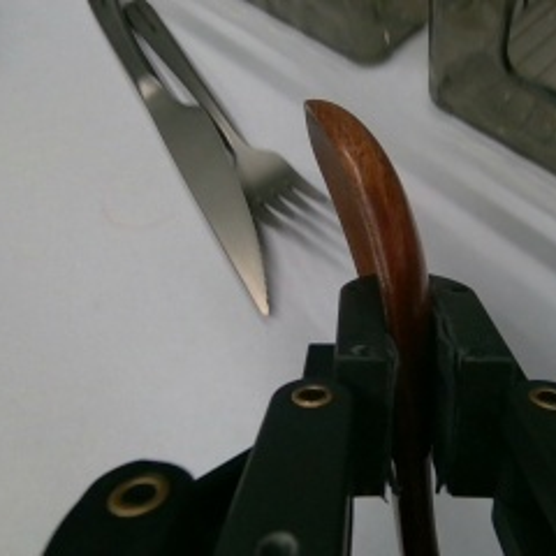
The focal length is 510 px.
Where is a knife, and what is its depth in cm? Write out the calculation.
Pixel: (186, 128)
Edges: (175, 159), (220, 135)
Apparent size = sqrt((220 - 175)^2 + (159 - 135)^2) = 51 px
Physical size ≈ 2.0 cm
Depth = focal length * physical size / apparent size = 510 * 2.0 / 51 = 20.0 cm
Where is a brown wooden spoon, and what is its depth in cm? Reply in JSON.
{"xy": [353, 163], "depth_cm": 8.8}
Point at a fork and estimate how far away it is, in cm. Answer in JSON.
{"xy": [267, 177], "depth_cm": 18.6}
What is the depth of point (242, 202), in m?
0.179
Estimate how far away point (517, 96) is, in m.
0.158
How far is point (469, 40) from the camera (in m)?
0.158
